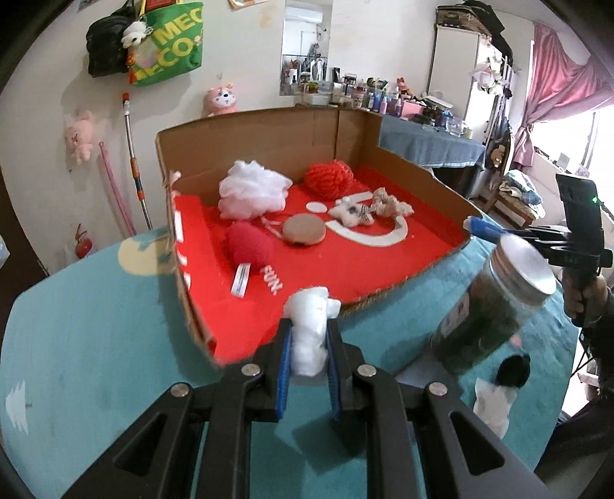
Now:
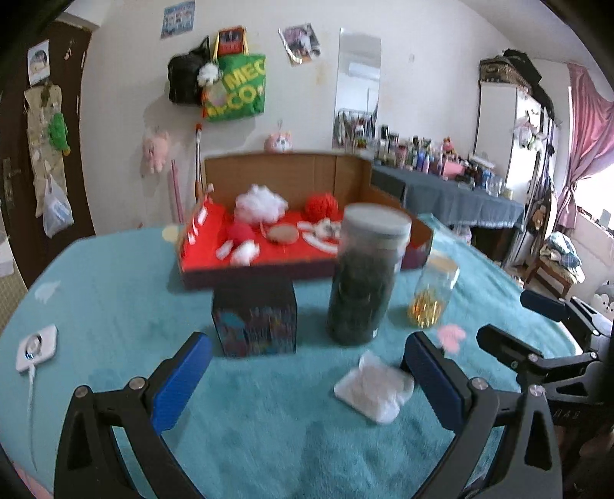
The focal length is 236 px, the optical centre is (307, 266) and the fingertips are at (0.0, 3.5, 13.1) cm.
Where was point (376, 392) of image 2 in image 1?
[497, 416]
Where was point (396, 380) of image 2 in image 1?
[502, 395]
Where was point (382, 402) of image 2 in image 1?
[504, 421]
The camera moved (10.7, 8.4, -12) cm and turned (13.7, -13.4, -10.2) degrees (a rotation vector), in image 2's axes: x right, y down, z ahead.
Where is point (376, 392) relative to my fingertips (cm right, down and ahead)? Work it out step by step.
Match in image 1: (497, 416)
Lens distortion: too large to triangulate
Estimated depth ≈ 17.0 cm
Right of the camera ≈ 5.7 cm
Down from the camera ≈ 10.5 cm
From the fingertips = (right, down, depth) - fingertips = (5.7, 10.5, 17.0) - (0.0, 3.5, 13.1) = (5.7, 7.0, 3.9) cm
Between the fingers? no
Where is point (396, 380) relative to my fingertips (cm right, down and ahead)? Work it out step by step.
Match in image 1: (502, 395)
Lens distortion: too large to triangulate
Estimated depth ≈ 17.9 cm
Right of the camera ≈ 7.9 cm
Down from the camera ≈ 10.0 cm
From the fingertips = (right, down, depth) - fingertips = (7.9, 10.0, 17.9) - (0.0, 3.5, 13.1) = (7.9, 6.5, 4.8) cm
Between the fingers? no
